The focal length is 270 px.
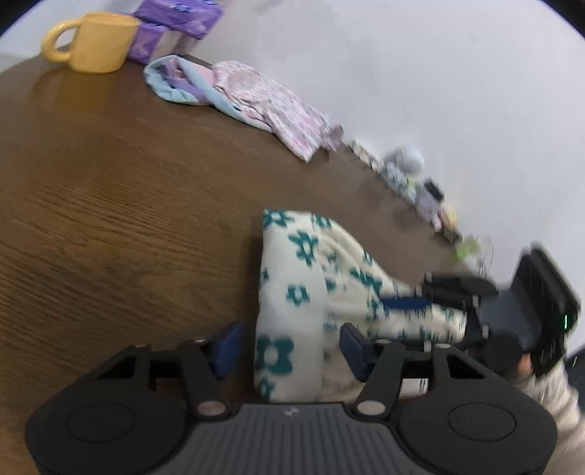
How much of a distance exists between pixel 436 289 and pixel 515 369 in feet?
0.386

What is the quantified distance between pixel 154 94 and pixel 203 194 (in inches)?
7.55

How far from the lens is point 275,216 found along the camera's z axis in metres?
0.197

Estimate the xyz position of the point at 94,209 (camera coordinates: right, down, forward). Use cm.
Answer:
(-13.5, -3.8, 14.6)

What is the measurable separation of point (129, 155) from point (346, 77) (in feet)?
1.873

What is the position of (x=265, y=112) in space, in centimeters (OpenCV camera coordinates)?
(-4.4, -24.4, 38.5)

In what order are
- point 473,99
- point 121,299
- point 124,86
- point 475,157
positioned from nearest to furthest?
point 121,299
point 124,86
point 473,99
point 475,157

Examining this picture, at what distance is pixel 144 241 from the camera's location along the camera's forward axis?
0.529ft

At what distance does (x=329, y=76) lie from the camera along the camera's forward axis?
0.538m

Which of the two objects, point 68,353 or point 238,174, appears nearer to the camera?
point 68,353

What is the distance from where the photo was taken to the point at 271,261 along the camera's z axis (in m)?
0.175

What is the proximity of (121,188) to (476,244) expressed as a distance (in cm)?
101.4

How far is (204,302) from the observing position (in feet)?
0.548

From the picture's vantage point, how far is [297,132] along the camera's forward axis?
15.93 inches

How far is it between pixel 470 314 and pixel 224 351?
23.7 cm

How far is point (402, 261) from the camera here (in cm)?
42.2

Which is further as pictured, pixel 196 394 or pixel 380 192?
pixel 380 192

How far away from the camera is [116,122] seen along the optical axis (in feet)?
0.658

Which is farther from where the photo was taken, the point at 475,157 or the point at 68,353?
the point at 475,157

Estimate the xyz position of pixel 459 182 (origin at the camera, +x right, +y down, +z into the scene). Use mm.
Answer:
(564, -282, 769)

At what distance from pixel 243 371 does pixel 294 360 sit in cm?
3.6

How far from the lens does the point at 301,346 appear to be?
14.7 cm

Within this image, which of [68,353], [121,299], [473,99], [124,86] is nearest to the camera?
[68,353]
